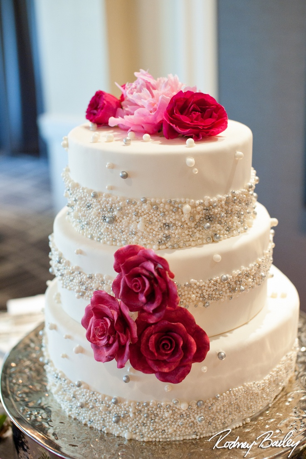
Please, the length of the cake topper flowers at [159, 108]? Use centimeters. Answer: 16.1 cm
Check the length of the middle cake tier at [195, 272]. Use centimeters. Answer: 24.5 cm
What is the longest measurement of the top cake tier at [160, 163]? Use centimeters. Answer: 20.1 cm
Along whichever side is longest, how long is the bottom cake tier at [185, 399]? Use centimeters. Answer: 28.6 cm
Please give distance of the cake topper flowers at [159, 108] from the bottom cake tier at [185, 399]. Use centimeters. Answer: 33.5 cm
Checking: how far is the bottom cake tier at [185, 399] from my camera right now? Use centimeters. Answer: 85.0 cm
